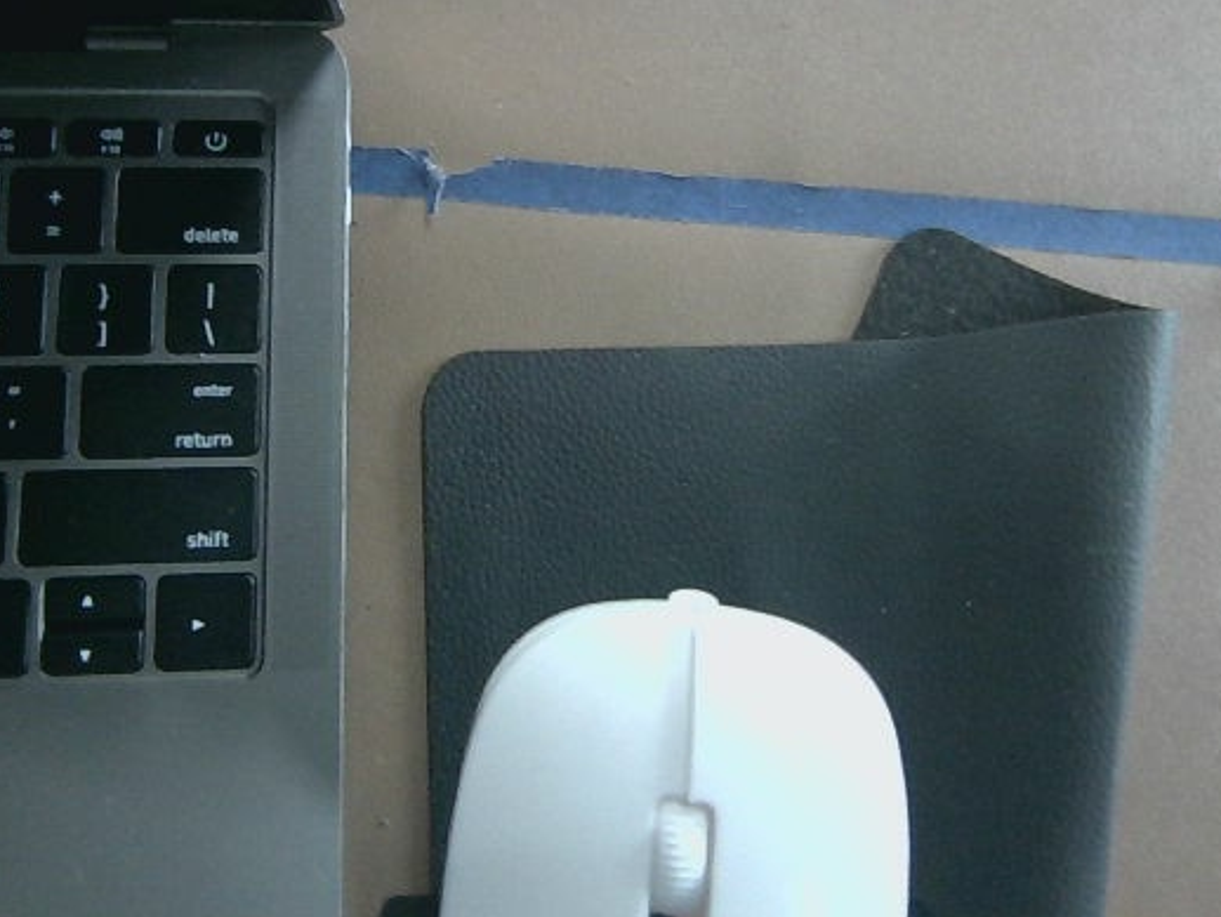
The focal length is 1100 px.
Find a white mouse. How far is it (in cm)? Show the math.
Location: (684, 755)
Edges: (467, 754), (899, 754)
Apparent span = 899 - 467 = 432 px
True span ≈ 5.4 cm
Depth = focal length · true span / apparent span = 1100 · 5.4 / 432 = 13.8 cm
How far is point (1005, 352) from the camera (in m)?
0.21
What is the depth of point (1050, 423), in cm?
21.2
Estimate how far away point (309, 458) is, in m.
0.20
